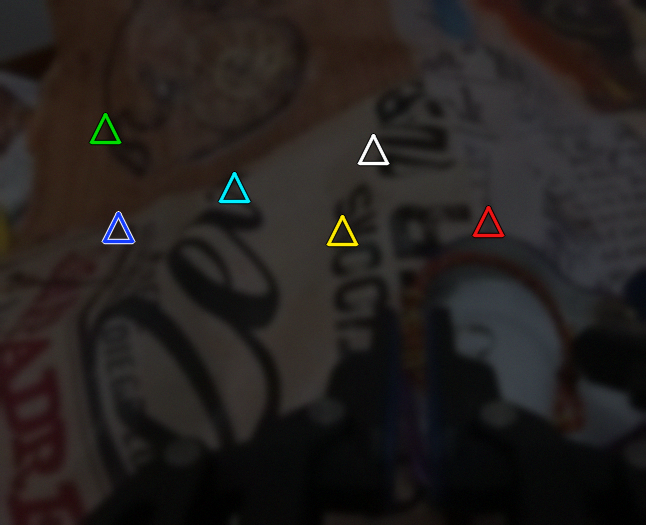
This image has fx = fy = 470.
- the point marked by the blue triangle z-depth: 355 millimeters
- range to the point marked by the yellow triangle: 220 millimeters
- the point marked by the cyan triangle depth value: 262 millimeters
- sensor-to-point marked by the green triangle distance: 410 millimeters
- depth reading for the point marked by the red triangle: 209 millimeters
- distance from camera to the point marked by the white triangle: 240 millimeters
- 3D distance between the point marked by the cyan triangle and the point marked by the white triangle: 83 millimeters
